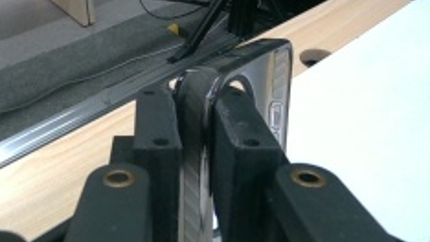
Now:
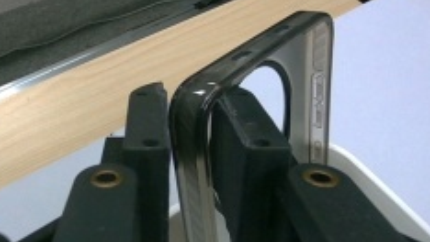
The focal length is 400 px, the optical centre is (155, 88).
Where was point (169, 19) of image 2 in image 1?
[144, 74]
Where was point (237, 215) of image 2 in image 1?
on the gripper
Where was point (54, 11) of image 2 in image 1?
[30, 73]
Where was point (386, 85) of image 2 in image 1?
[330, 147]
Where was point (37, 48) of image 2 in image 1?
[14, 111]
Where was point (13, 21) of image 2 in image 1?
out of view
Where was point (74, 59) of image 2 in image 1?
[52, 120]
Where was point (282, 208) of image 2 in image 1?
on the gripper
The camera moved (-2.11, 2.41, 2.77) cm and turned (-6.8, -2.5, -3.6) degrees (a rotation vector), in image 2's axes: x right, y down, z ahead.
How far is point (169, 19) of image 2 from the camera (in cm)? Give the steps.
In image 1: (144, 74)
Lens distortion: small
With the camera's turn undone = (144, 74) rotated by (6.8, 2.5, 3.6) degrees = (164, 26)
Parallax in y = 26 - 19 = 7 px, too small to triangulate
Depth by eye ≈ 151.3 cm
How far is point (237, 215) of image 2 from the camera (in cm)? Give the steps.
In image 1: it moves with the camera, so can't triangulate
Depth by eye ≈ 7.9 cm
